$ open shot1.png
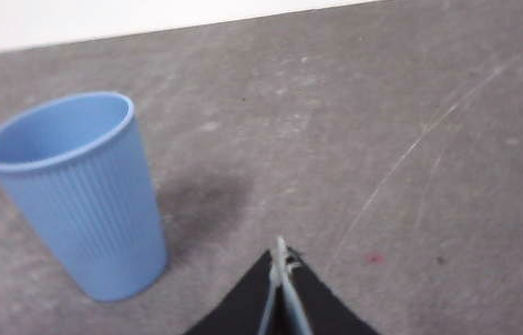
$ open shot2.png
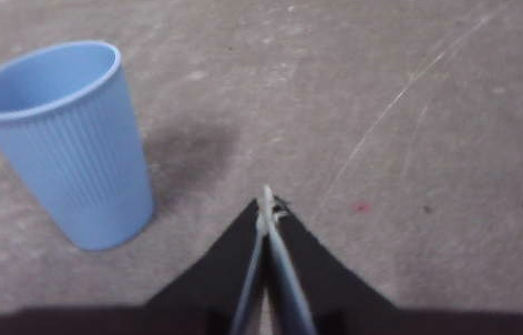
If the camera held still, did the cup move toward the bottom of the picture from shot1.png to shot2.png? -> no
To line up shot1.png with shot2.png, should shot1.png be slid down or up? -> up
